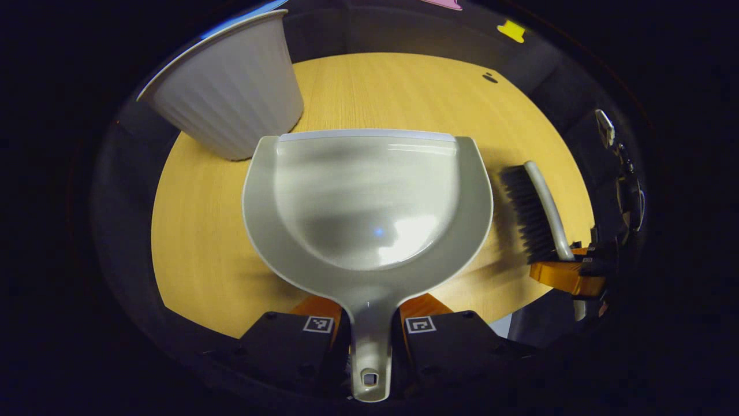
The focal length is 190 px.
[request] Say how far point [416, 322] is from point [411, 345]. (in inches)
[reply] around 0.6 inches
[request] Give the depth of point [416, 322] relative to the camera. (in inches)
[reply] around 2.7 inches
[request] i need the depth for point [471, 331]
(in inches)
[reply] around 2.2 inches
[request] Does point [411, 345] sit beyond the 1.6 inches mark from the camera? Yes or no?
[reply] yes
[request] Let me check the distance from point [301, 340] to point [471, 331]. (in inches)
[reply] around 2.8 inches
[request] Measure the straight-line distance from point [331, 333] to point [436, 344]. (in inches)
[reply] around 1.7 inches
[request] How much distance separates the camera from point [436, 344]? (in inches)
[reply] around 2.0 inches
